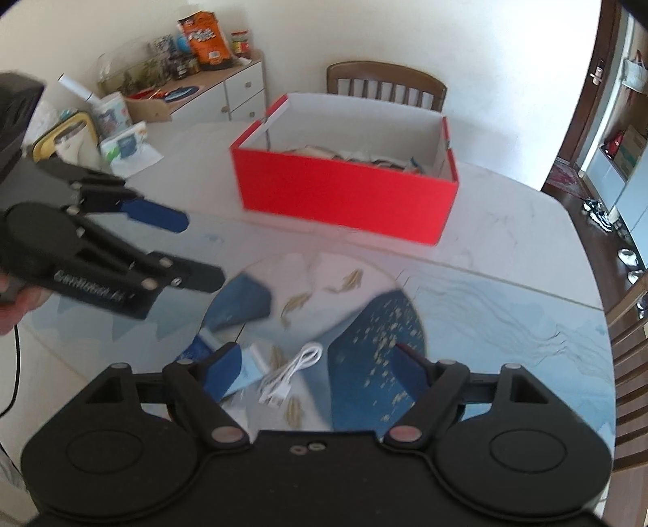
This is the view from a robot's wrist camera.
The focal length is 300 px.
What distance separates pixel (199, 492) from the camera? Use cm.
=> 3.9cm
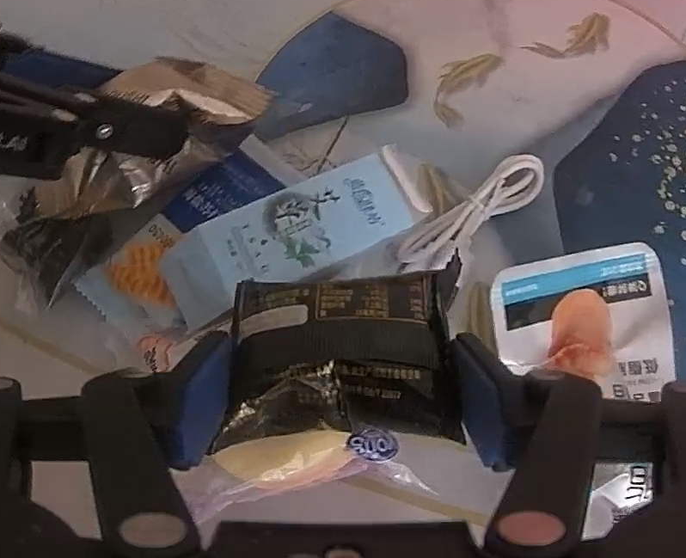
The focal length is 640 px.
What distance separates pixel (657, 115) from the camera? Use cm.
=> 26.5cm
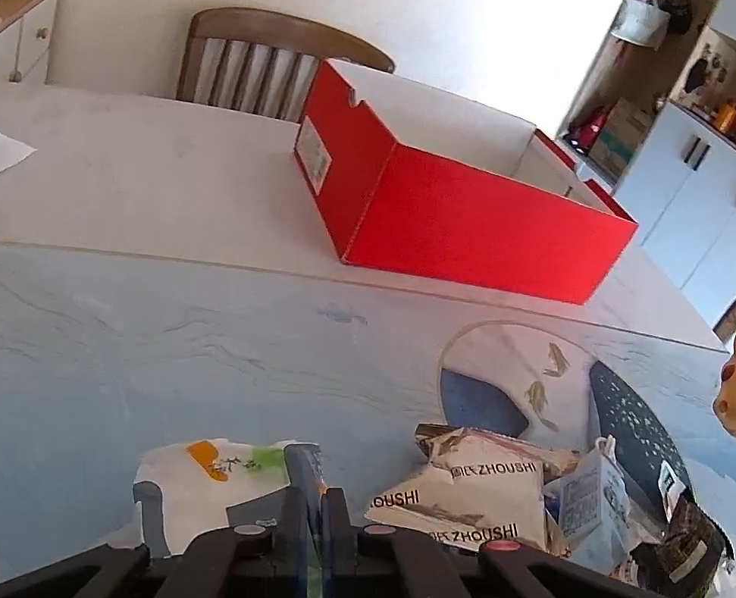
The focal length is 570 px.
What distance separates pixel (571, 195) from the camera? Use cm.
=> 59.3cm
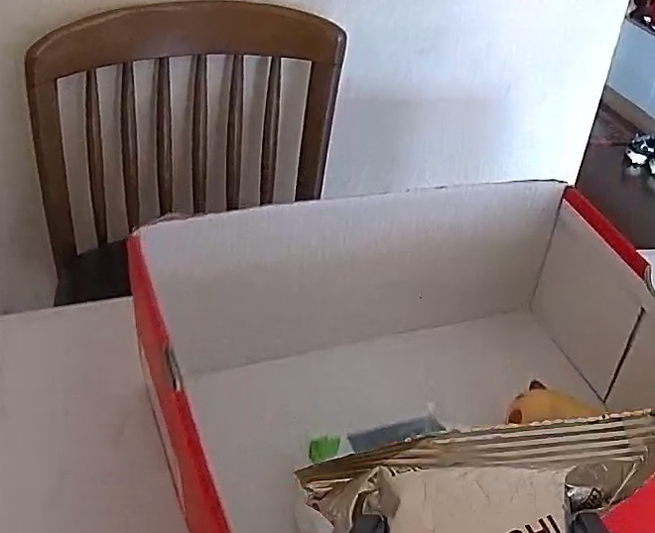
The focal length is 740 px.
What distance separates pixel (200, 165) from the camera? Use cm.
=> 113.5cm
